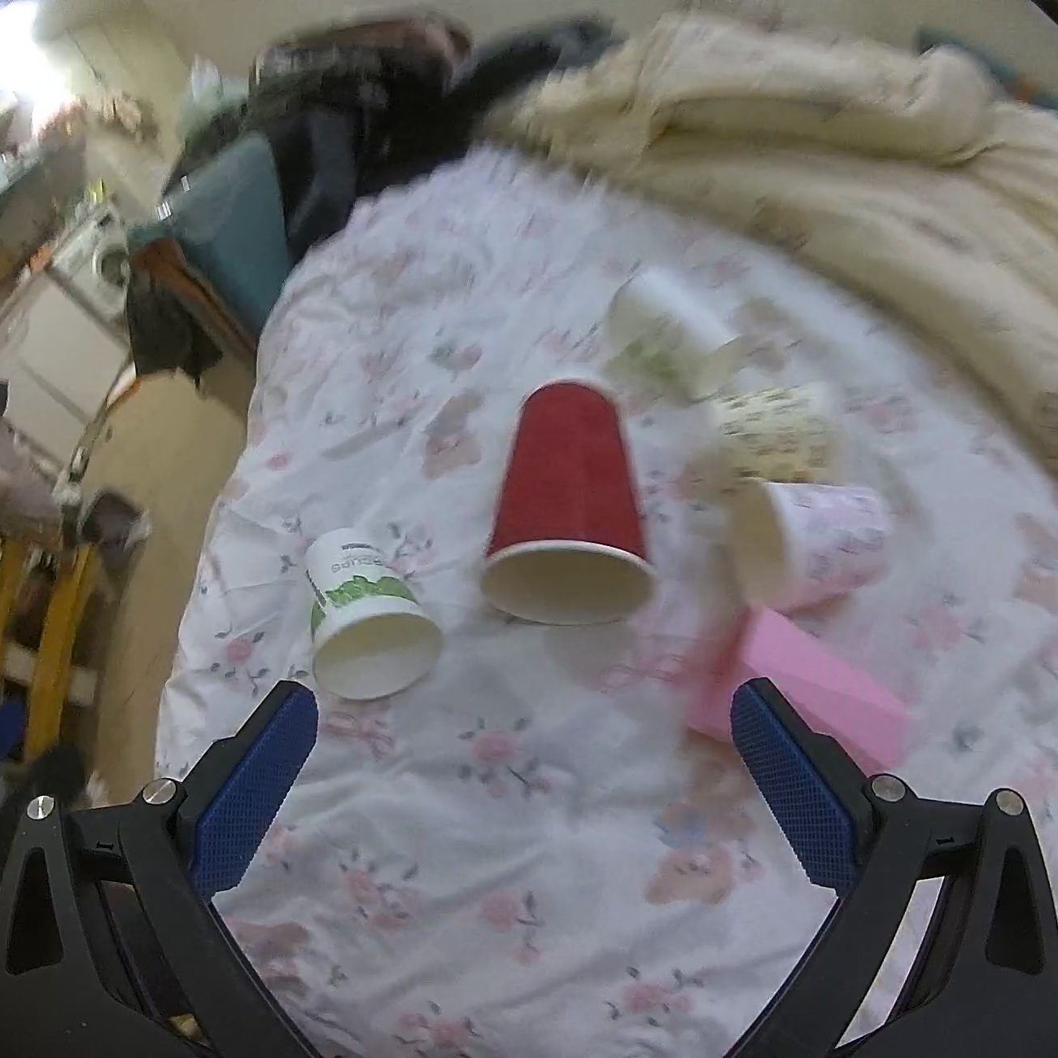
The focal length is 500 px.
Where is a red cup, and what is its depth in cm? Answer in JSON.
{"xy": [596, 578], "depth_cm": 24.1}
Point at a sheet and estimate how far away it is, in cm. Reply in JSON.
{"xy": [506, 857], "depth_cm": 22.3}
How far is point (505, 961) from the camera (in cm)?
18.9
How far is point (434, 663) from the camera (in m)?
0.278
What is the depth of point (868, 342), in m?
0.285
